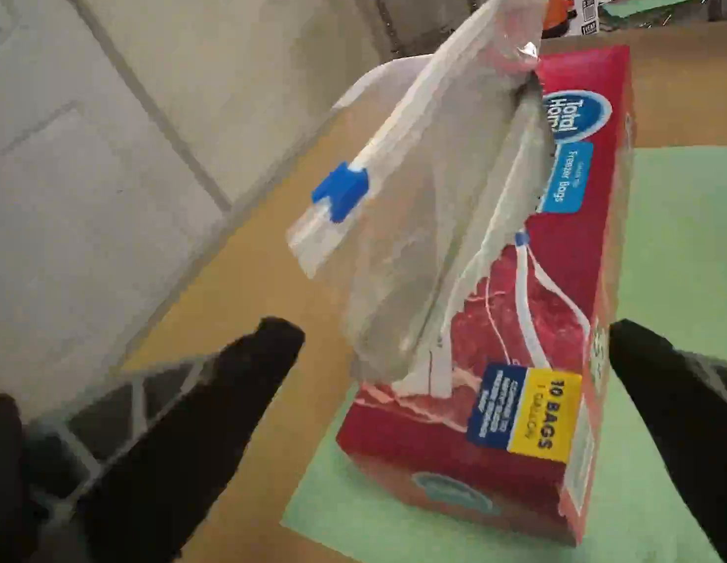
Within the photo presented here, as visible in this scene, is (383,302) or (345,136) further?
(345,136)

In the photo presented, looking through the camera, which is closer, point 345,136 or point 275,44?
point 345,136

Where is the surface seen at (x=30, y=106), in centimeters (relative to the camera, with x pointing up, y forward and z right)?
(34.8, 96.7, -70.8)

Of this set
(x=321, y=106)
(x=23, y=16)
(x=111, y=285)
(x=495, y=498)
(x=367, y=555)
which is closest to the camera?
(x=495, y=498)

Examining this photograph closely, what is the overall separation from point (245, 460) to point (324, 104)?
1.029 m

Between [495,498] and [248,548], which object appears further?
[248,548]

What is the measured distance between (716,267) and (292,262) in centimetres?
26.9

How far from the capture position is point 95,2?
0.878m

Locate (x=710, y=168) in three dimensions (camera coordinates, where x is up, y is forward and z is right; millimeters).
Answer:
(66, 251, 211)

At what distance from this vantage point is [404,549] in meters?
0.194

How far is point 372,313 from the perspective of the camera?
0.151 meters

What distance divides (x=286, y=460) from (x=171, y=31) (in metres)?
0.995

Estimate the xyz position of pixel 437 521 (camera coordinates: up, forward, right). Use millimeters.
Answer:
(-98, 196, 28)

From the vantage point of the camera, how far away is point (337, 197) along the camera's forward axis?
11.6 centimetres

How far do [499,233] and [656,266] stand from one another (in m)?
0.102

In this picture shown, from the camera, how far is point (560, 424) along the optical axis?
0.139 metres

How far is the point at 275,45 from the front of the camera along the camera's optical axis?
1032 millimetres

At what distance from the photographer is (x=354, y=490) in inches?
8.70

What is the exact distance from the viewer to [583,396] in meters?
0.144

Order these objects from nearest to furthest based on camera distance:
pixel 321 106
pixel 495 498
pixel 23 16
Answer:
pixel 495 498, pixel 23 16, pixel 321 106

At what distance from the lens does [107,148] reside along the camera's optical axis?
42.21 inches

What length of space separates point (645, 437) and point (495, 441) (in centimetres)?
8.0

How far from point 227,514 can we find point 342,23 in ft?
3.513
